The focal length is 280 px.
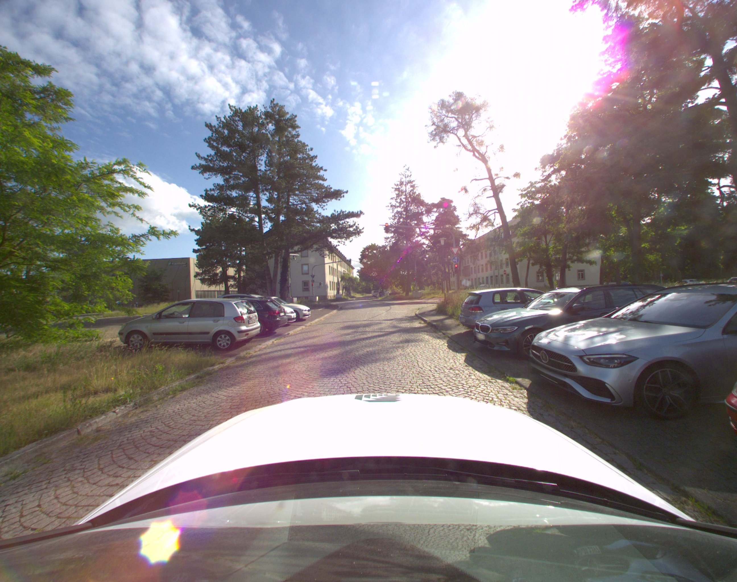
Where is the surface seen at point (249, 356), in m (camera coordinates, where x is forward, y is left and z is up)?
(7.47, 3.35, -1.79)

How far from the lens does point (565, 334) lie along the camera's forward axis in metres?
4.07

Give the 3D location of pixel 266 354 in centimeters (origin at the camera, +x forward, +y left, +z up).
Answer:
(726, 283, -171)

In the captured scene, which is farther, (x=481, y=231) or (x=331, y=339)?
(x=481, y=231)

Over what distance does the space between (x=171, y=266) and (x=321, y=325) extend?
196 ft

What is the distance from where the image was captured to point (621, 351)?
3234mm

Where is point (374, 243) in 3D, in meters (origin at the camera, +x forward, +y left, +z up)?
(66.46, -0.25, 10.92)

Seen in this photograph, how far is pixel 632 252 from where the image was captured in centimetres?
903

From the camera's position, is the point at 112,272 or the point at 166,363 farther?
the point at 112,272

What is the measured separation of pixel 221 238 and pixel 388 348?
2106cm

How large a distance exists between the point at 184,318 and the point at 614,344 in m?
9.55

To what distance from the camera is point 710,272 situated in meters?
71.0

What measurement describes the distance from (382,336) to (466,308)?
292 centimetres

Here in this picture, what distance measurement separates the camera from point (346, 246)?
28134mm

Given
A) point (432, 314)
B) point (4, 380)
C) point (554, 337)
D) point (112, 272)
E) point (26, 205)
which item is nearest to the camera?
point (554, 337)

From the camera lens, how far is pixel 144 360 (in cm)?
541

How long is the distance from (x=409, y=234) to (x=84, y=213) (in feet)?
141

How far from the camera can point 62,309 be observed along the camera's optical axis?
817 centimetres

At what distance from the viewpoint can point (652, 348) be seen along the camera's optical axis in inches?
126

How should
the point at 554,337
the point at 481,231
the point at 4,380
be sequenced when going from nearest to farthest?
the point at 554,337
the point at 4,380
the point at 481,231

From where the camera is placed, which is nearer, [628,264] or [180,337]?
[180,337]

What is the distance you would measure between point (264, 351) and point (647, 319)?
8.26 m

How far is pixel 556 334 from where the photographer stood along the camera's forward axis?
4.17m
